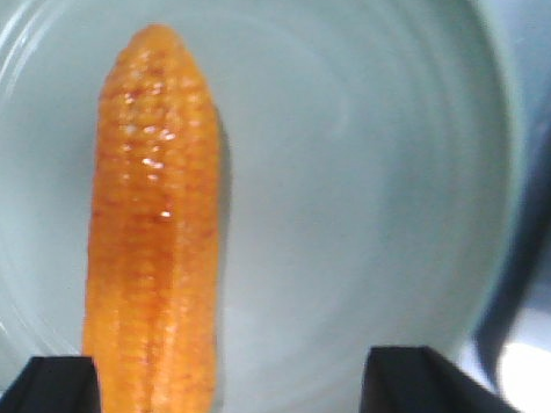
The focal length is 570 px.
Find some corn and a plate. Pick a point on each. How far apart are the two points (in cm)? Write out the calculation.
Corn: pixel (149, 324), depth ~ 17.3 cm
Plate: pixel (361, 86), depth ~ 18.0 cm
Gap across the image ~ 9.9 cm
Depth gap = 18.0 - 17.3 = 0.7 cm
Straight-line distance = sqrt(gap across the image**2 + depth gap**2) = sqrt(9.9**2 + 0.7**2) = 9.9 cm
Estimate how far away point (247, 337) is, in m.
0.20
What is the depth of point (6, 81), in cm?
20.8
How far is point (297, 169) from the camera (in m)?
0.19
